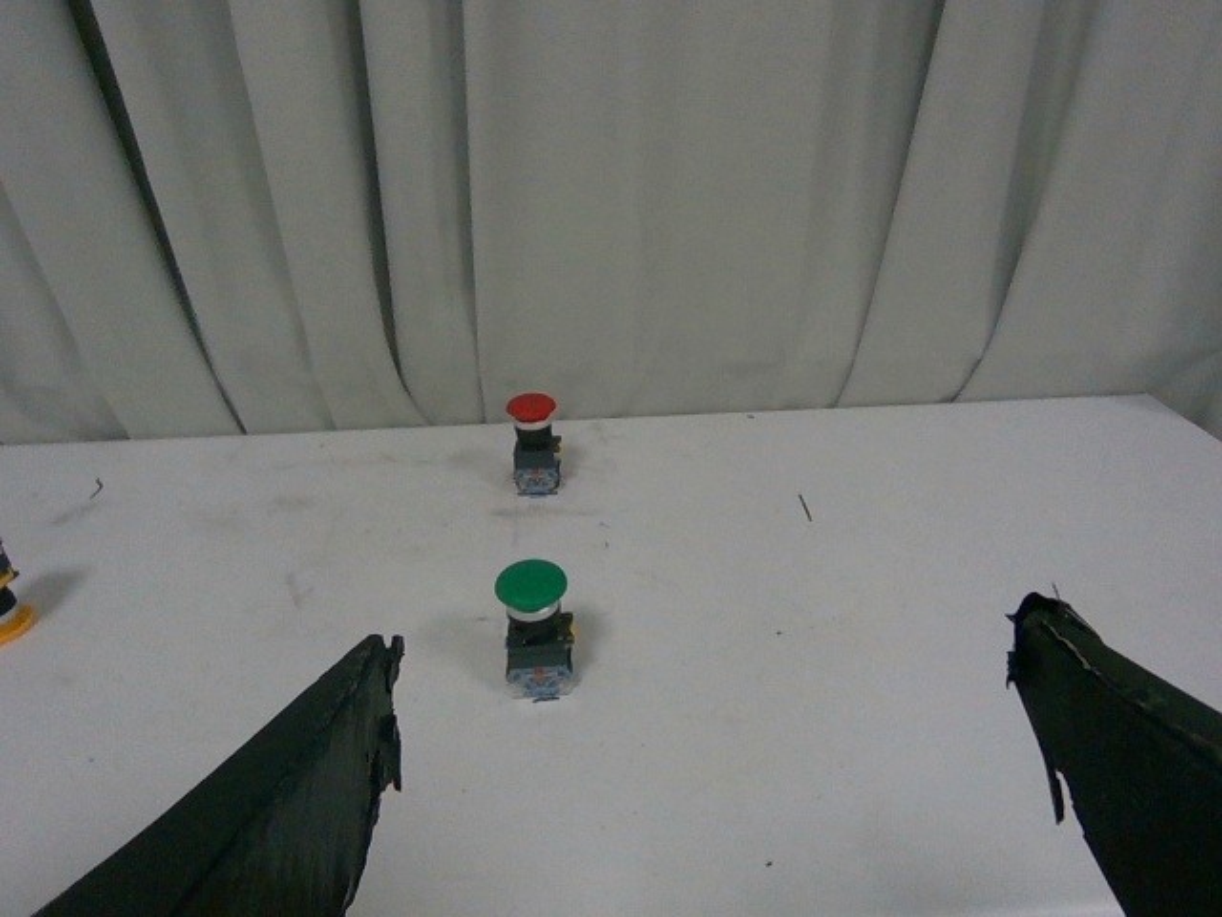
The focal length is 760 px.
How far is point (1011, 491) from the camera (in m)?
0.599
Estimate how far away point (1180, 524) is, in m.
0.558
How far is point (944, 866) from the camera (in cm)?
34.1
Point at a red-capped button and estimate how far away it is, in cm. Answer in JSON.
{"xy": [527, 409], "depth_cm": 58.2}
